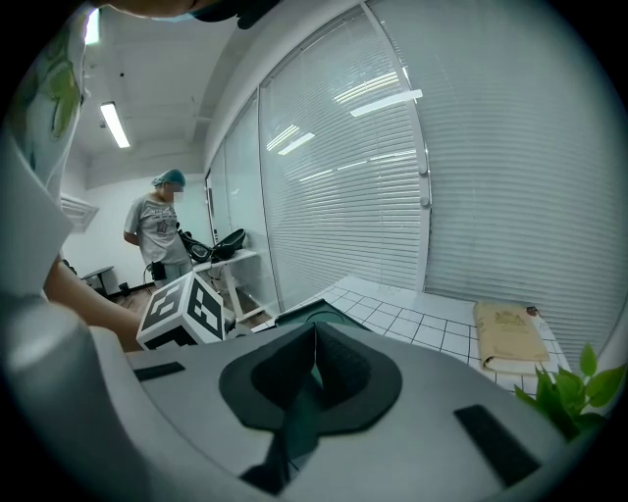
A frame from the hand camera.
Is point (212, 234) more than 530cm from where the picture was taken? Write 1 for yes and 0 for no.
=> 0
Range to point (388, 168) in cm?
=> 47.2cm.
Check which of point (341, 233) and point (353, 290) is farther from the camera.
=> Point (341, 233).
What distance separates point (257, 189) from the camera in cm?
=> 118.2cm.
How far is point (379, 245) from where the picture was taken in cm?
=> 56.7cm.
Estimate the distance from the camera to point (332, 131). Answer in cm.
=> 58.9cm.
